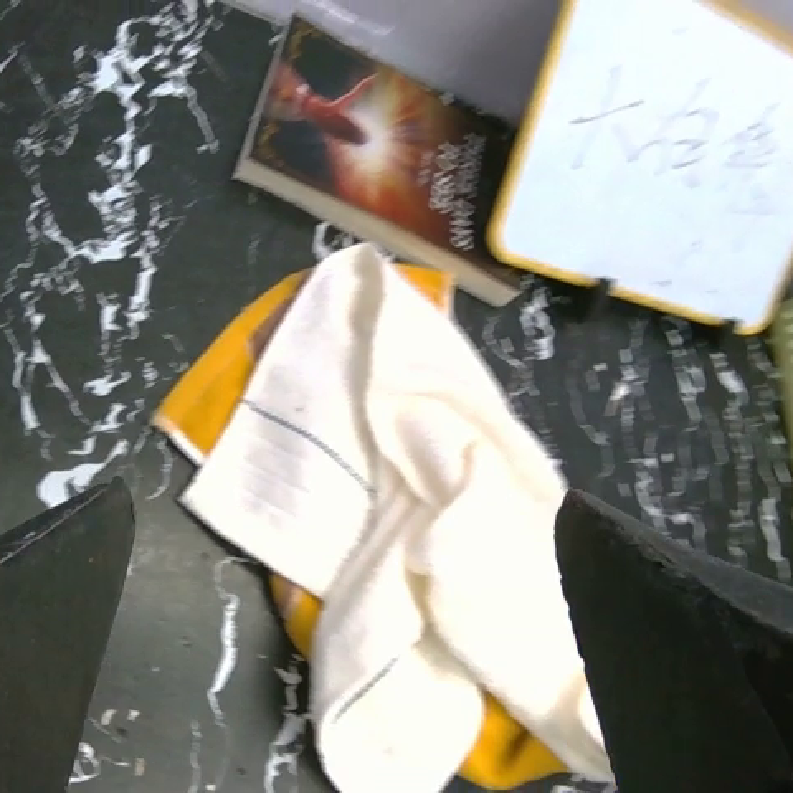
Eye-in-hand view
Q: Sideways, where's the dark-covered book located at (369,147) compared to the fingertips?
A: 13mm to the right
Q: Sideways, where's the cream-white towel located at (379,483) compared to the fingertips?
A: 18mm to the right
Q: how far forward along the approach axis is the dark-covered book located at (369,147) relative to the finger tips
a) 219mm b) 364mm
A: b) 364mm
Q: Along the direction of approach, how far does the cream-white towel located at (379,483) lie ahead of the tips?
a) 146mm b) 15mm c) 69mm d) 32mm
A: a) 146mm
